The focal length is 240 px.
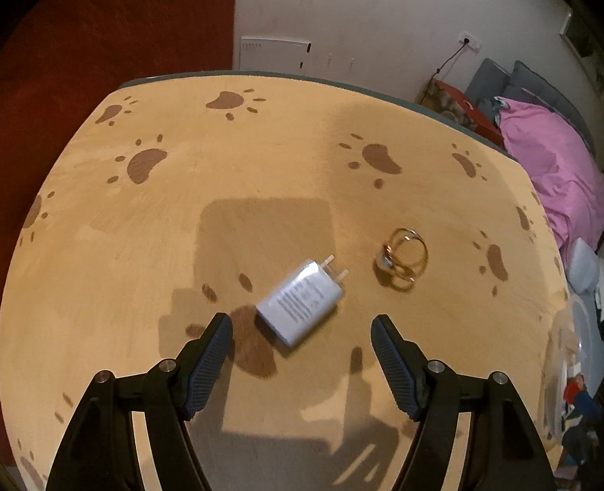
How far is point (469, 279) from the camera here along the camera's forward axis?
179mm

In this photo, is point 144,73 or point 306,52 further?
point 306,52

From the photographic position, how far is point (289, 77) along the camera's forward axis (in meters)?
0.269

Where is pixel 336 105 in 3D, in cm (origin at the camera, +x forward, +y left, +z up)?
(25.0, -4.0, 16.5)

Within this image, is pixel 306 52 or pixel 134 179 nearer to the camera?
pixel 134 179

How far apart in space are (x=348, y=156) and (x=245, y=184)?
99 mm

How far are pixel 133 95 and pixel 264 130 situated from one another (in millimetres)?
217

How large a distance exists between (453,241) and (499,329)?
0.100m

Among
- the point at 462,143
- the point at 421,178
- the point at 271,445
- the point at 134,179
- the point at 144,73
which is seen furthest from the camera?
the point at 144,73

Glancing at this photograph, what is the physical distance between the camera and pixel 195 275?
0.472 feet

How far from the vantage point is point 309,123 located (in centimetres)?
22.4

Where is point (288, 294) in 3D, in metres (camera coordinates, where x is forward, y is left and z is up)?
(0.128, 0.007, -0.026)

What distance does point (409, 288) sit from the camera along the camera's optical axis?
0.165 m

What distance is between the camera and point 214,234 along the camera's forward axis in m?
0.158

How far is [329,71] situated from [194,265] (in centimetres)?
152.6

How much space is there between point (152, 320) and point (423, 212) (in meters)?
0.231

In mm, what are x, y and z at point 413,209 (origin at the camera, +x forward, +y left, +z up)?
(198, -99, 33)

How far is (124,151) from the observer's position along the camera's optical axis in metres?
0.179

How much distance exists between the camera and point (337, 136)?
22.2 centimetres

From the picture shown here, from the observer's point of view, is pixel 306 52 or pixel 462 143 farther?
pixel 306 52

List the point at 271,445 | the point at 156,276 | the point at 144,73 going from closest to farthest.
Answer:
the point at 271,445 < the point at 156,276 < the point at 144,73

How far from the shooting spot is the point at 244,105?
0.225 meters

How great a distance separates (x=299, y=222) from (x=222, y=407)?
0.132 metres
